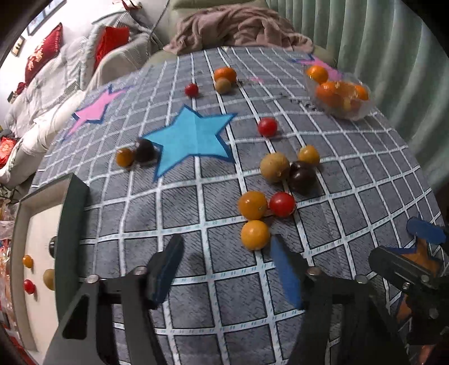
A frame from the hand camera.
[request] Camera-to-checked grey tablecloth at (197, 309) range? Tell me briefly.
[reply] About 4.2 inches from the camera.
[request] Planning a pinch grasp on the brownish kiwi at (274, 167): how wide is it? Tell me briefly.
[reply] Looks like 1.0 inches.
[request] Of the blue star at (190, 137) and the brownish kiwi at (274, 167), which sits deeper in the scene? Tell me briefly.
[reply] The blue star lies farther out.
[request] I'm wondering how far the brownish kiwi at (274, 167) is from the dark fruit at (144, 150). Tell me briefly.
[reply] The distance is about 5.4 inches.
[request] Distance from camera: which is greater, the dark plum at (302, 177) or the red tomato at (192, 90)? Tell me briefly.
[reply] I think the red tomato.
